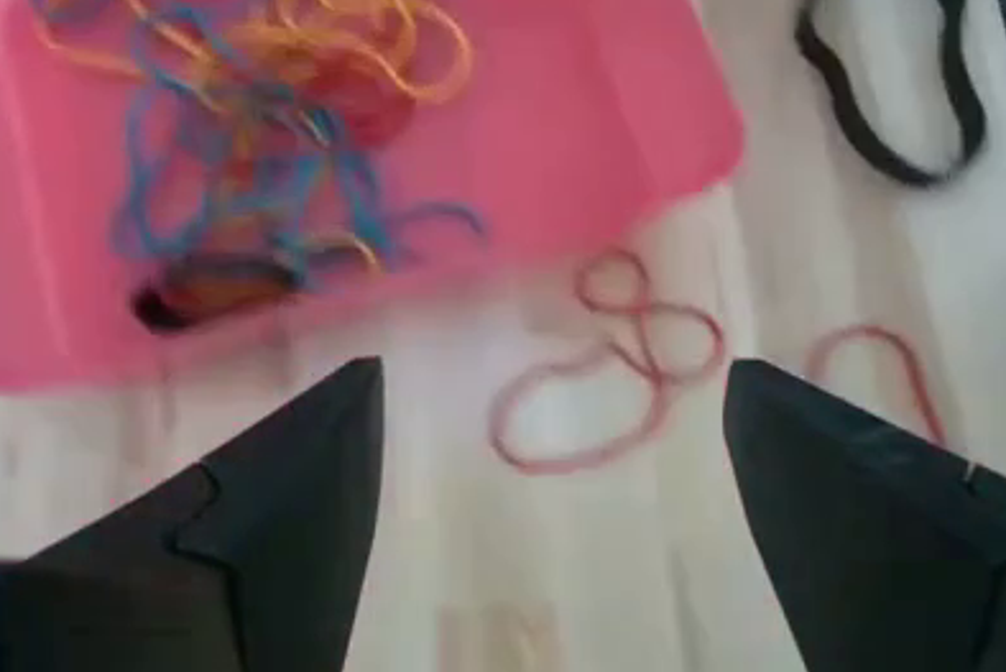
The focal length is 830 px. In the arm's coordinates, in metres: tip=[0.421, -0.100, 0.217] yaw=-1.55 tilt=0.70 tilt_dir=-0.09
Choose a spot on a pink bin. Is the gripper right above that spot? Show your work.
Pink bin: pixel (588, 131)
Spot straight below the gripper: (460, 491)
Offset right in the picture ≈ 0.050 m
Offset up in the picture ≈ 0.141 m
Picture right, in the arm's axes = (cos(yaw), sin(yaw)) = (cos(-1.55), sin(-1.55)) = (0.021, -1.000)
Picture up, in the arm's axes = (-sin(yaw), cos(yaw)) = (1.000, 0.021)
Move = offset right · picture right + offset up · picture up = 0.050 · (0.021, -1.000) + 0.141 · (1.000, 0.021) = (0.142, -0.047) m
New position = tip + move = (0.421, -0.100) + (0.142, -0.047) = (0.563, -0.147) m
Distance to move = √(0.142² + (-0.047)²) = 0.150 m
Lined up (within 0.02 m)? 0.150 ≥ 0.02, so no
